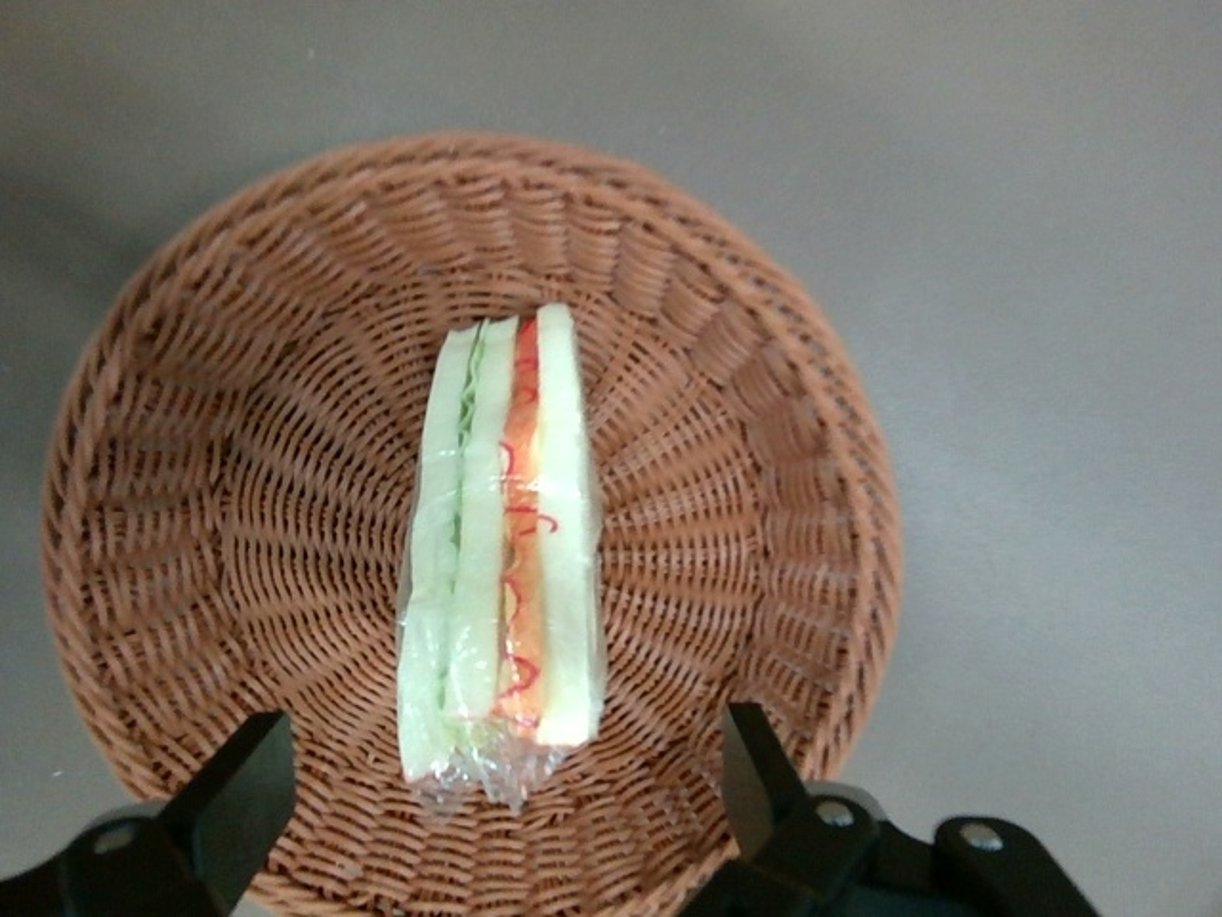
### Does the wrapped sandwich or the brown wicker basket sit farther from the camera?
the brown wicker basket

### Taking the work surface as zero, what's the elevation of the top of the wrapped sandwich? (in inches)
around 5.1 in

